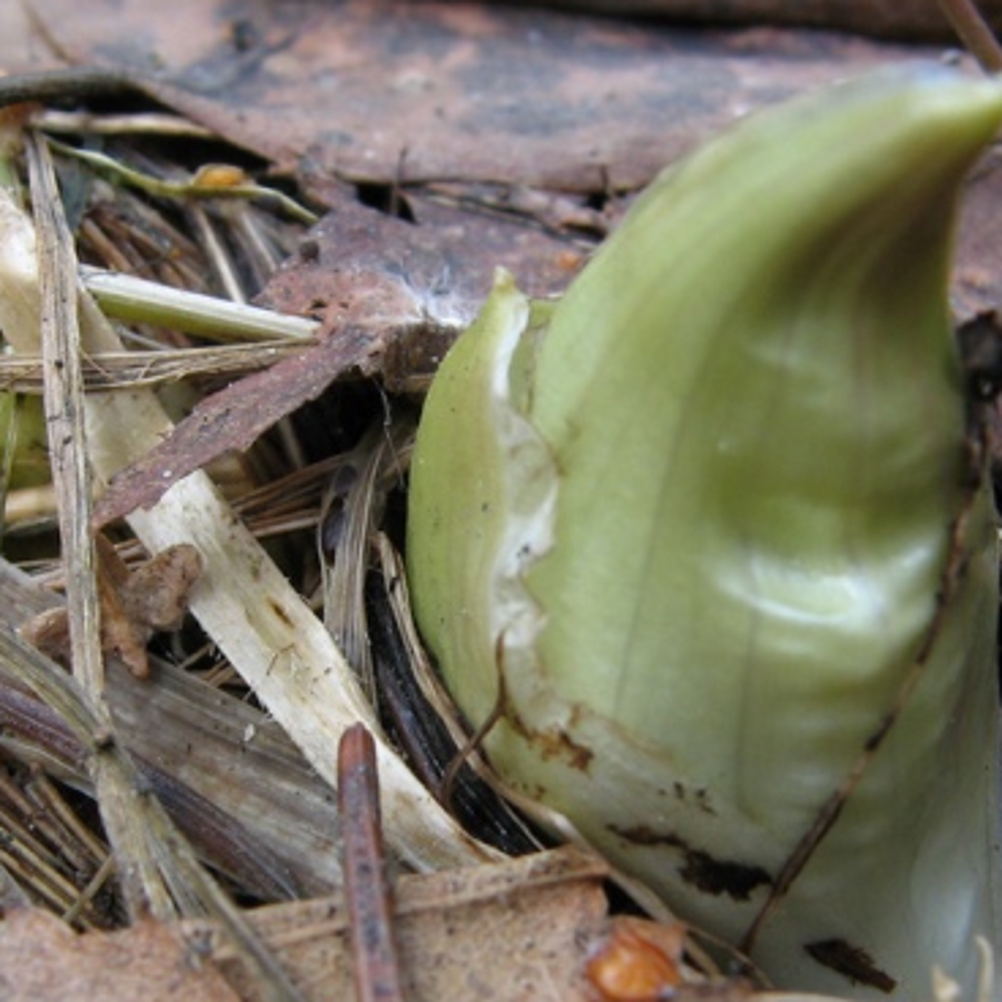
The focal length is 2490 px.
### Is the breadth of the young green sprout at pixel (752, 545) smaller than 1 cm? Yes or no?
No.

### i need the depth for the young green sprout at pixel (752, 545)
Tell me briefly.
The young green sprout at pixel (752, 545) sits about 11.1 cm away.

